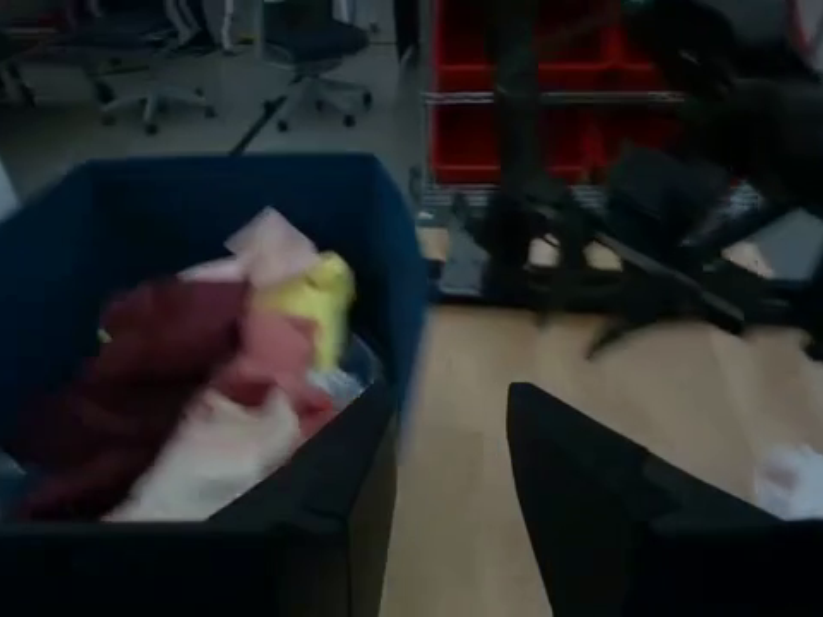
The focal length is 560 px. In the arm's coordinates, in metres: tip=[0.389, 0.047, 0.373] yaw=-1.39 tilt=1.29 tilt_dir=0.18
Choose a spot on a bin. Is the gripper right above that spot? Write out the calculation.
Bin: at (367, 223)
Spot straight below the gripper: below the image
Error right in the image ~ -0.048 m
Error up in the image ~ 0.382 m
Image right, in the arm's axes = (cos(yaw), sin(yaw)) = (cos(-1.39), sin(-1.39)) = (0.180, -0.984)
Image up, in the arm's axes = (-sin(yaw), cos(yaw)) = (0.984, 0.180)
Move = error right * image right + error up * image up = -0.048 * (0.180, -0.984) + 0.382 * (0.984, 0.180) = (0.367, 0.116) m
Goal = tip + move = (0.389, 0.047) + (0.367, 0.116) = (0.756, 0.163) m
Length of the move = sqrt(0.367**2 + 0.116**2) = 0.385 m
Lined up (within 0.02 m)? 0.385 >= 0.02, so no
